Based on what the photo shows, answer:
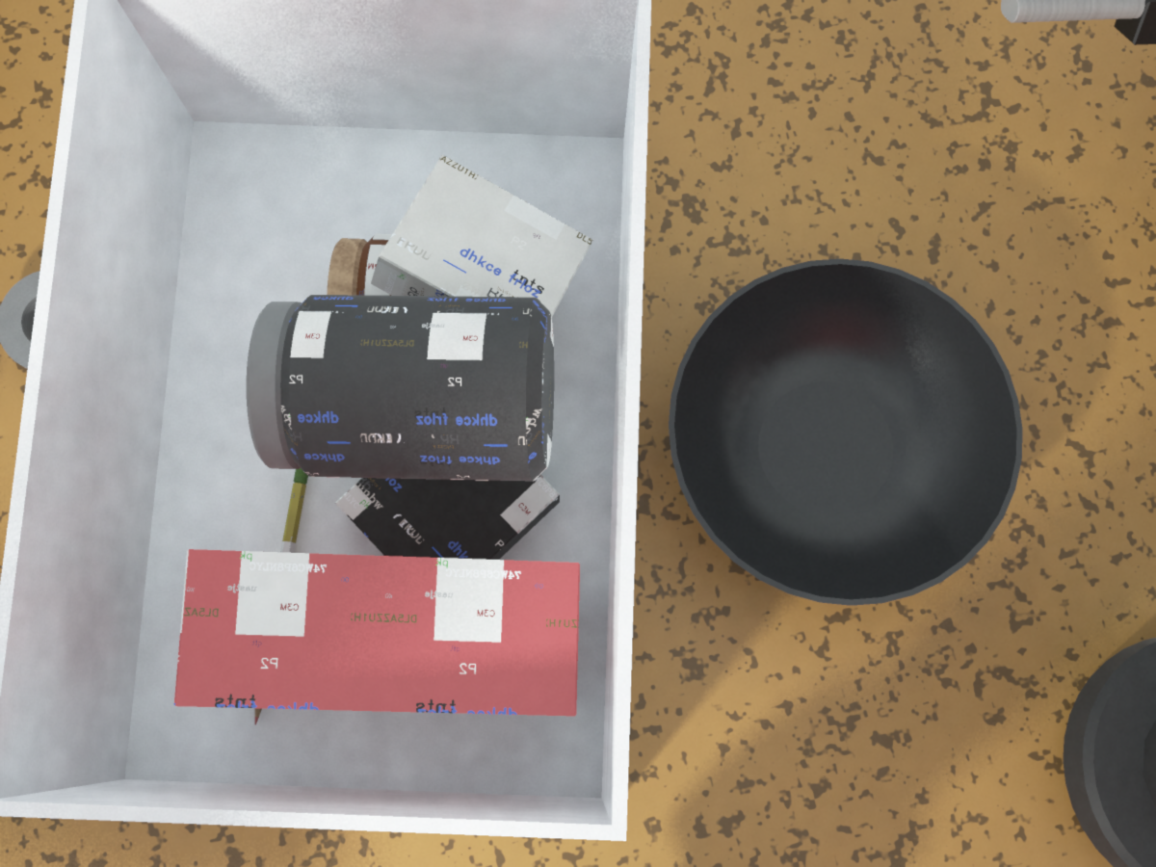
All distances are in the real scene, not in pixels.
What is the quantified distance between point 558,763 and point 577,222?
0.300 meters

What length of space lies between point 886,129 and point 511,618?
0.380 m

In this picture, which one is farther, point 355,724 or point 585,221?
point 585,221

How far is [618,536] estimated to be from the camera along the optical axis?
0.581 metres

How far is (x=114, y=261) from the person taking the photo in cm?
64.5

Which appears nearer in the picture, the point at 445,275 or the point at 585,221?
the point at 445,275

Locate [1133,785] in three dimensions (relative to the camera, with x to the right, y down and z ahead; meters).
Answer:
(0.278, 0.176, 0.662)

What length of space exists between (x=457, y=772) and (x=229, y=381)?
247mm

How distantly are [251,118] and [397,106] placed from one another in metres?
0.089

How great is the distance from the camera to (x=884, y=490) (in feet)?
2.370

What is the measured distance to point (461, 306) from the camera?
57.0 cm

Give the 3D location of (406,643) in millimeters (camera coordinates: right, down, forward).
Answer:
(-76, 92, 582)

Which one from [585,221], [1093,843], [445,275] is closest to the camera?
[445,275]

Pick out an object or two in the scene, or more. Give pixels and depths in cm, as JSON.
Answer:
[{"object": "box", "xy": [478, 244], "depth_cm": 63.3}]

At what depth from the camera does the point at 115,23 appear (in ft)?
2.078

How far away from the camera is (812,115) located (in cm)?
77.2

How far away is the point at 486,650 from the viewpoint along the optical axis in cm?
58.5

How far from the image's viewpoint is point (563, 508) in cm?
72.1
